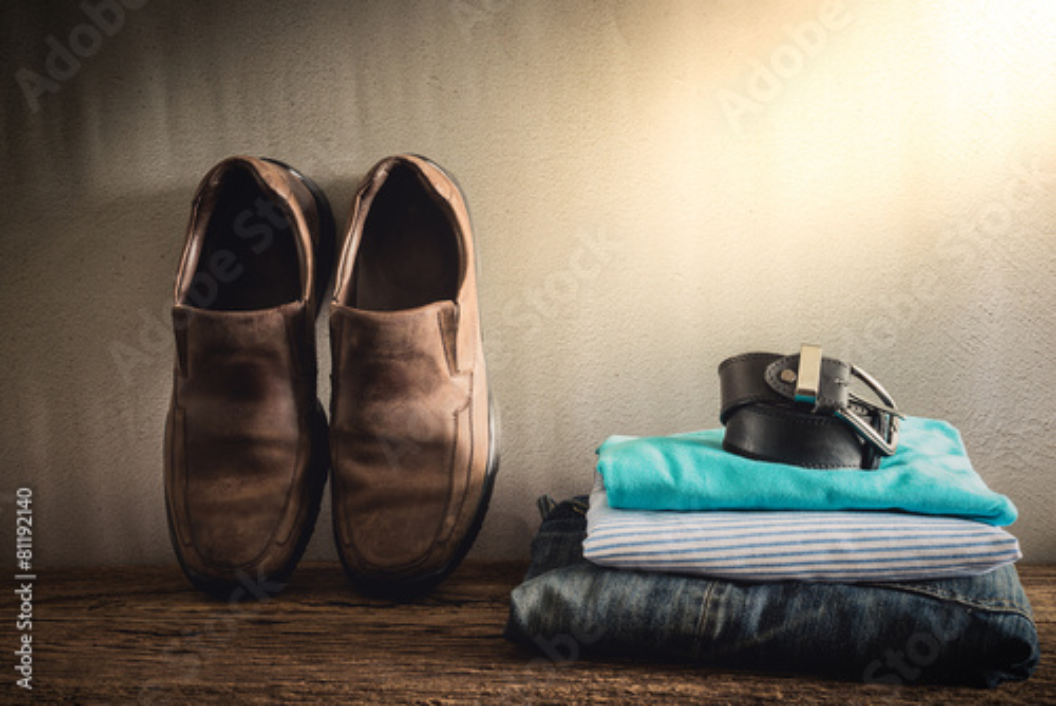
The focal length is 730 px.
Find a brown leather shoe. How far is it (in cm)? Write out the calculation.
Position in the image: (406, 383)
Edge pixels: (406, 155), (406, 595)
Size in pixels = 595 - 155 = 440 px
Real size ~ 33.1 cm
Depth = focal length * real size / size in pixels = 730 * 33.1 / 440 = 54.9 cm
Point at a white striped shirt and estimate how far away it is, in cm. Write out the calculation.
Position in the image: (795, 542)
Edge pixels: (588, 537), (1019, 550)
Size in pixels = sqrt((1019 - 588)**2 + (550 - 537)**2) = 431 px
Real size ~ 25.3 cm
Depth = focal length * real size / size in pixels = 730 * 25.3 / 431 = 42.9 cm
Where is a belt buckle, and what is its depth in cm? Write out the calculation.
Position in the image: (847, 415)
Edge pixels: (799, 356), (896, 442)
Size in pixels = sqrt((896 - 799)**2 + (442 - 356)**2) = 130 px
Real size ~ 8.4 cm
Depth = focal length * real size / size in pixels = 730 * 8.4 / 130 = 47.2 cm
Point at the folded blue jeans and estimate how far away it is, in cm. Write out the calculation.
Position in the image: (774, 620)
Edge pixels: (512, 595), (1040, 649)
Size in pixels = sqrt((1040 - 512)**2 + (649 - 595)**2) = 531 px
Real size ~ 30.2 cm
Depth = focal length * real size / size in pixels = 730 * 30.2 / 531 = 41.5 cm
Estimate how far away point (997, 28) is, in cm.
62.7
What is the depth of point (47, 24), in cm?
68.3
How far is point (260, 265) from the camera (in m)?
0.65
